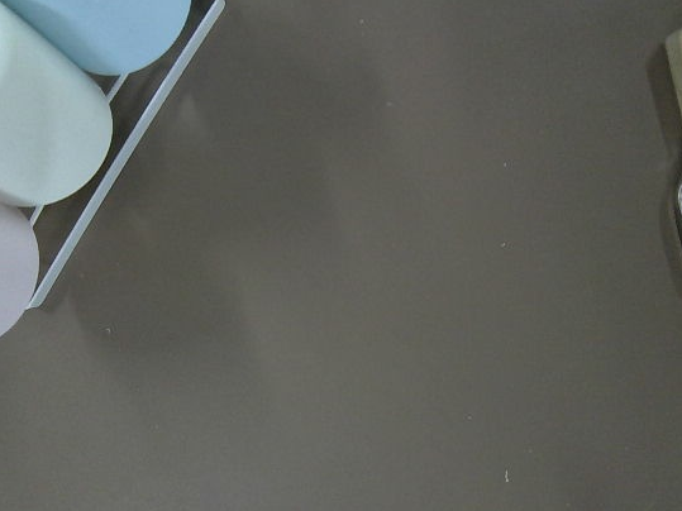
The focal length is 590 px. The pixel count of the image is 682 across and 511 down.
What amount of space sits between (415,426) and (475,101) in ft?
0.67

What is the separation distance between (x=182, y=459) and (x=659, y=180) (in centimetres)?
34.2

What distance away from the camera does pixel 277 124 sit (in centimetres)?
36.2

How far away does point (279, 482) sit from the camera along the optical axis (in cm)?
37.0

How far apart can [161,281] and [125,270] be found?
24mm

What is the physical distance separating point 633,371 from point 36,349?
0.38m

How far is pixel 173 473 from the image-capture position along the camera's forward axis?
371 mm

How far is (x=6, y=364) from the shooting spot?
369 mm

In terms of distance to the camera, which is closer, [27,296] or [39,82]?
[39,82]

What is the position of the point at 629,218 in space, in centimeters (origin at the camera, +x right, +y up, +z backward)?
(17.4, 2.2, -36.2)

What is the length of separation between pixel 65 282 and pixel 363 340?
0.630 ft

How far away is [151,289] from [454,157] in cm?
20.5

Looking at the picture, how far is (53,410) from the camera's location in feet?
1.21

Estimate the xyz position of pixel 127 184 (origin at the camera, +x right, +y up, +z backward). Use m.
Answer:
(-0.133, 0.044, -0.364)

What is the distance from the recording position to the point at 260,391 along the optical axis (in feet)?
1.21

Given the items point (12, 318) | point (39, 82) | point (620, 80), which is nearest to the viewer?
point (39, 82)

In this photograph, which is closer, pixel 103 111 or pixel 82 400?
pixel 103 111

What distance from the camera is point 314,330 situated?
36.6 cm

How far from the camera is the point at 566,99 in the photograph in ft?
1.18

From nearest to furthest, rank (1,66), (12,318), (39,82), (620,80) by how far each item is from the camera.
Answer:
1. (1,66)
2. (39,82)
3. (12,318)
4. (620,80)

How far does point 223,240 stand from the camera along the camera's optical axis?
1.197 ft

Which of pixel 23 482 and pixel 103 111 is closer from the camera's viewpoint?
pixel 103 111

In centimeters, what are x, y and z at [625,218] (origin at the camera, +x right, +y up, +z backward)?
(17.2, 2.2, -36.2)
